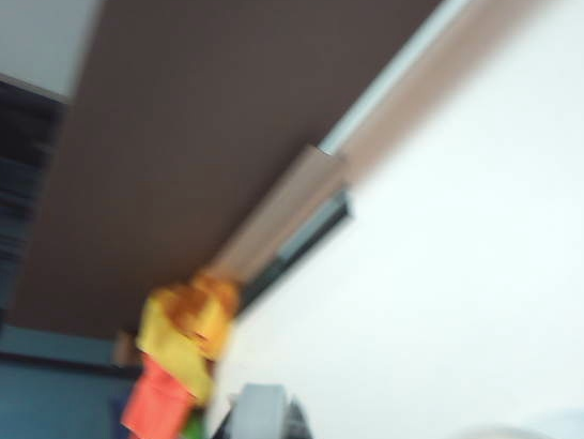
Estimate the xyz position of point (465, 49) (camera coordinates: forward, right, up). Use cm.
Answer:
(49.8, 17.9, 17.5)

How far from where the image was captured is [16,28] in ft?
6.124

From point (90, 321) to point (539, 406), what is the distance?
932 mm

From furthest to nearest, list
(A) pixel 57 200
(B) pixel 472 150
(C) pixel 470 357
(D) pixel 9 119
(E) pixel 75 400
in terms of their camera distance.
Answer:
1. (D) pixel 9 119
2. (E) pixel 75 400
3. (A) pixel 57 200
4. (B) pixel 472 150
5. (C) pixel 470 357

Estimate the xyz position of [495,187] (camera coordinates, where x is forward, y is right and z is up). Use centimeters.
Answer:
(40.5, 17.2, 2.7)

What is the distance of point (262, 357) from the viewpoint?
0.697 meters

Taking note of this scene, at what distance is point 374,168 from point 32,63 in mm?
1804

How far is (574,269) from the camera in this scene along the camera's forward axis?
0.321 m

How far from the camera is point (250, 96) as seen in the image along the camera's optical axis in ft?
1.997

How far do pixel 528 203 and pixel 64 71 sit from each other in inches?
78.20

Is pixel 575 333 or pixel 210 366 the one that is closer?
pixel 575 333

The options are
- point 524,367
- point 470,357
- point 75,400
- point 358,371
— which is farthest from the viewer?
point 75,400

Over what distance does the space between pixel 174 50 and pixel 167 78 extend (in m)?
0.040

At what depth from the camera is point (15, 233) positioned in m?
4.520

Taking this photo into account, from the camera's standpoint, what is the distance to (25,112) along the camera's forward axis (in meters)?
4.077

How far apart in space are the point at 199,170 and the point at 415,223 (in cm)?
34.8

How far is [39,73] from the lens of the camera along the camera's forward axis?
1933 millimetres

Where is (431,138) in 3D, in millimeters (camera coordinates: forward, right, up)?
(503, 146, 84)

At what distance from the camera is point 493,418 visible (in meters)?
0.341

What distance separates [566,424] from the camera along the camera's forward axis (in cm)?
29.5

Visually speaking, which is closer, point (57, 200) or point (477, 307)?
point (477, 307)

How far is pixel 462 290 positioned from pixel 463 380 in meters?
0.072

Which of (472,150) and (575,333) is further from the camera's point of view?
(472,150)
